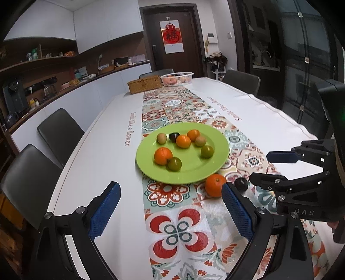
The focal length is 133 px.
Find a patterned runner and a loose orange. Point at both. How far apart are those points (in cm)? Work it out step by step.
Patterned runner: pixel (179, 228), depth ≈ 17.9 cm
Loose orange: pixel (215, 185), depth ≈ 20.0 cm
Offset in the image plane ≈ 8.8 cm
Depth offset = 20.0 - 17.9 = 2.1 cm
Total distance = √(offset in the image plane² + depth offset²) = √(8.8² + 2.1²) = 9.0 cm
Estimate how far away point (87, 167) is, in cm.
33.3
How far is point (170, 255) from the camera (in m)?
0.145
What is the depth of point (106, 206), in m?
0.083
